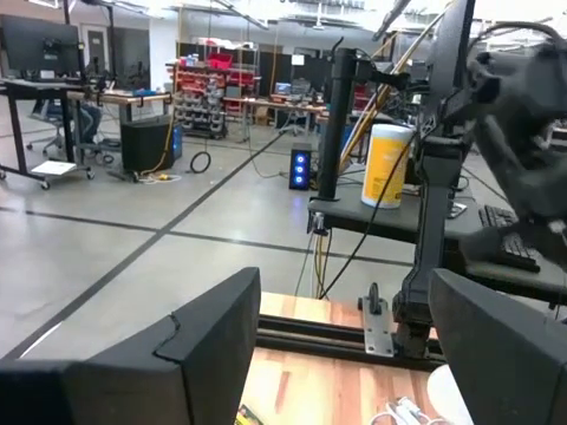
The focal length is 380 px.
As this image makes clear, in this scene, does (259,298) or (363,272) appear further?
(363,272)

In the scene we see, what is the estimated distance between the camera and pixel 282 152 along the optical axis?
5676mm

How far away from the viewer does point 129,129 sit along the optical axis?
4.12 m

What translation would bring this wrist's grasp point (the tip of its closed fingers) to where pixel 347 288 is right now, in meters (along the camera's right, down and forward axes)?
(0.396, 0.465, 2.305)

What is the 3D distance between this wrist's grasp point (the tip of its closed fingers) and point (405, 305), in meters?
0.55

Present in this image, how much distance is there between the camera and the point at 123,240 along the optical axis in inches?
114.68

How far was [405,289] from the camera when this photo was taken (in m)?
0.62

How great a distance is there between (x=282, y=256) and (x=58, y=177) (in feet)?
8.13

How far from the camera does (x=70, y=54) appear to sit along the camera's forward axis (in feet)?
11.80

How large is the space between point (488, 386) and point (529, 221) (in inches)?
13.58

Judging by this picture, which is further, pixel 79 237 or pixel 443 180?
pixel 79 237

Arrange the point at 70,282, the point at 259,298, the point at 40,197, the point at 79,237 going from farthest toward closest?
the point at 40,197 > the point at 79,237 > the point at 70,282 > the point at 259,298

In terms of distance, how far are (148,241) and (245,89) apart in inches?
122.61

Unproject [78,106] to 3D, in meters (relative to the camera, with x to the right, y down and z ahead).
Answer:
(-2.071, -1.073, 4.024)

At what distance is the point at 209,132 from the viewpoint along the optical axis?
5.60 metres

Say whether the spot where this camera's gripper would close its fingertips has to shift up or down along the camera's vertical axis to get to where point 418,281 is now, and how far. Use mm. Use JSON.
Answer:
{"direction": "down", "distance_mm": 93}

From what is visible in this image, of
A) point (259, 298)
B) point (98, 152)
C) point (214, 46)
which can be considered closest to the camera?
point (259, 298)

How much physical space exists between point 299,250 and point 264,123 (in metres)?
3.49

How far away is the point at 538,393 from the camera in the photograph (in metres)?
0.06

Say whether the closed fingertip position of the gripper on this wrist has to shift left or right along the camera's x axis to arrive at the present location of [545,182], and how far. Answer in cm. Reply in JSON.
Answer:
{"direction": "right", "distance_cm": 22.4}

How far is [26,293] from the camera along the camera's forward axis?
2222 mm

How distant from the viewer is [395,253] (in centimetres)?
291.6

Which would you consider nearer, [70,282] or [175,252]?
[70,282]

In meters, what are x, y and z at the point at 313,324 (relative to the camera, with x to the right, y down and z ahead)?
(0.059, 0.216, 0.735)

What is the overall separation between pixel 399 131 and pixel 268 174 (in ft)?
13.13

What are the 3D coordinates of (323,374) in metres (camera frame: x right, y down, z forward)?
(0.067, 0.272, 0.634)

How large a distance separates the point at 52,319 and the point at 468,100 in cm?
220.2
